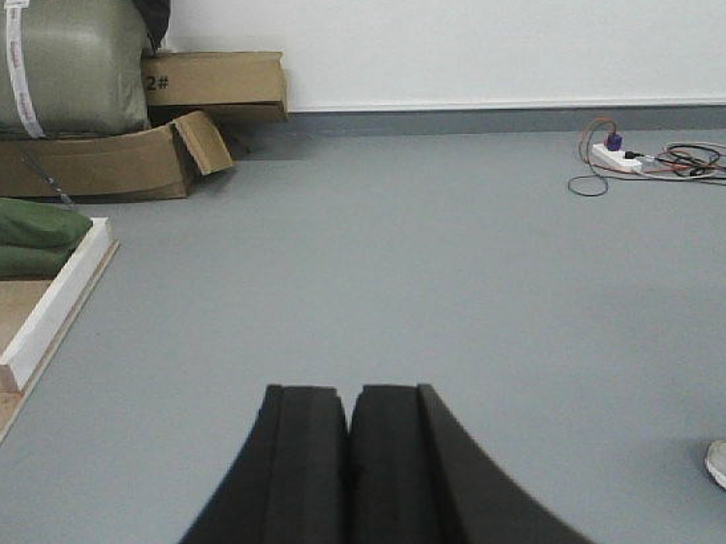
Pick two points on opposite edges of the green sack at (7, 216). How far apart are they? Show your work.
Actual size ≈ 12.6 cm
Opposite edges: (7, 199), (8, 244)
Size in the image = √((8 - 7)² + (244 - 199)²) = 45 px
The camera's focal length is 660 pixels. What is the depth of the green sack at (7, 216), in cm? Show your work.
Distance = focal length · actual size / size in the image = 660 · 12.6 / 45 = 184.8 cm
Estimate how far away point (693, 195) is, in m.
2.208
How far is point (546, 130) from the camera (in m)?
2.718
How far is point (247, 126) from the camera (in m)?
2.720
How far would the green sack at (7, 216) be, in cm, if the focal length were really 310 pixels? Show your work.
Distance = focal length · actual size / size in the image = 310 · 12.6 / 45 = 86.8 cm
